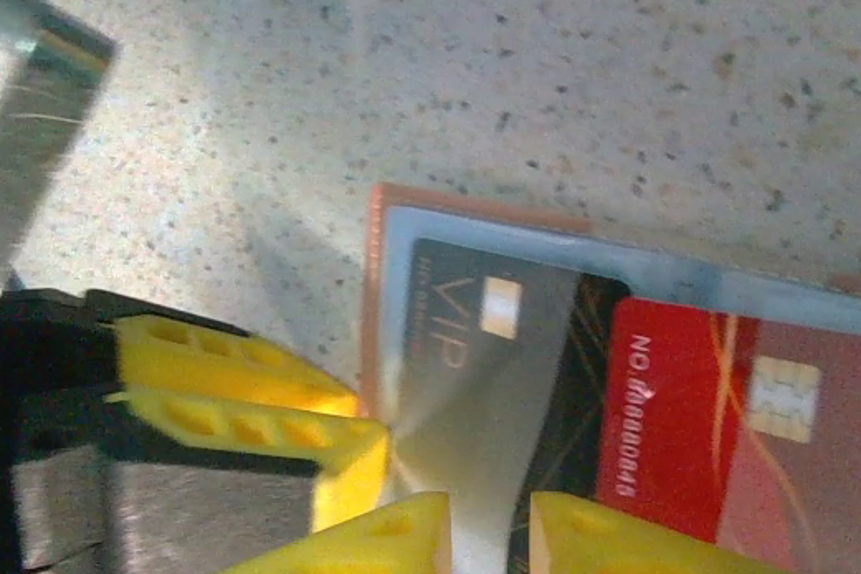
[request] Horizontally in the photo, is the path from the grey-black VIP credit card seen at (504, 331) to the red credit card seen at (835, 459) to the right or to the left?
[reply] right
[request] Picture-wise, does getting the red credit card seen at (835, 459) to the grey-black VIP credit card seen at (504, 331) require moving it down or up?
[reply] up
